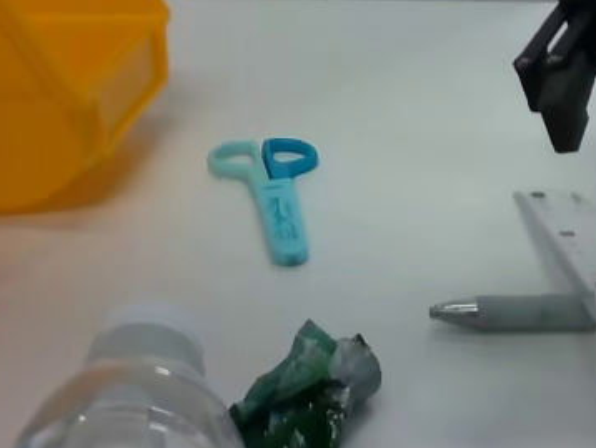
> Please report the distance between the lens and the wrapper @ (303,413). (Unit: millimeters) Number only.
281
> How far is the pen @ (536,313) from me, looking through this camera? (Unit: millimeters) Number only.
350
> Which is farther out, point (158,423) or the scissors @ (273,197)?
scissors @ (273,197)
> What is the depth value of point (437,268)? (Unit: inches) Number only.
15.7
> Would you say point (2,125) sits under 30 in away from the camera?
yes
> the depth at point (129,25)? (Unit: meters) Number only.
0.530
